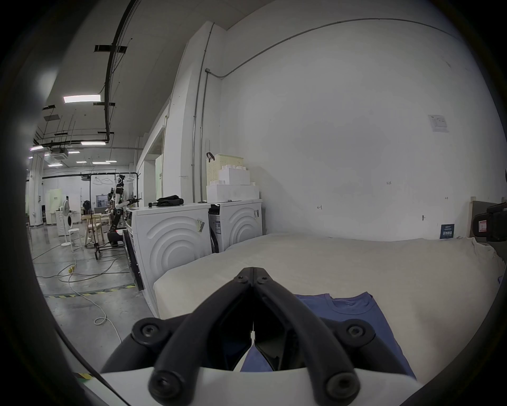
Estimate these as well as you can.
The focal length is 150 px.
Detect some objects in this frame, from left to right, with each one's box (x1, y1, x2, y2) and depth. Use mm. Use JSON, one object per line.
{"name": "white washing machine", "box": [127, 204, 212, 317], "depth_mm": 799}
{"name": "black cloth", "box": [156, 195, 184, 207], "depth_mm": 1112}
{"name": "beige plastic basket", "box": [206, 154, 243, 186], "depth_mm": 1503}
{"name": "white foam block", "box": [206, 184, 259, 203], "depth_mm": 1194}
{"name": "white washing machine", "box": [209, 199, 262, 252], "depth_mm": 1248}
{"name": "white foam block", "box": [218, 168, 250, 185], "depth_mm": 1322}

